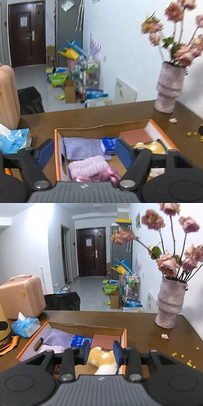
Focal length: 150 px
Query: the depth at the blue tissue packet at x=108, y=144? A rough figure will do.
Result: approximately 0.43 m
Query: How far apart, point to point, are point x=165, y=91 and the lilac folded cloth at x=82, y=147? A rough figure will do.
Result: approximately 0.46 m
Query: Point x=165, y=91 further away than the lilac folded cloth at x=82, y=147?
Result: yes
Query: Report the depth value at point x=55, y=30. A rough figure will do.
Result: approximately 2.56 m
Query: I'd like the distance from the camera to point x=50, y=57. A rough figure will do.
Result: approximately 3.86 m
